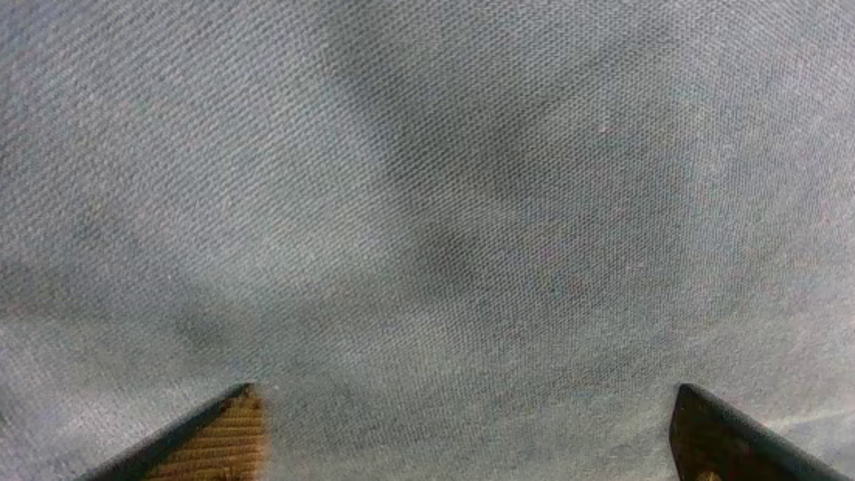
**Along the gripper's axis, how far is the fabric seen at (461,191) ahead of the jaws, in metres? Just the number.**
0.029

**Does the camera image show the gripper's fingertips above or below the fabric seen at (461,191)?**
Below.

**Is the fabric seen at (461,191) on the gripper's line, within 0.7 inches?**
No.

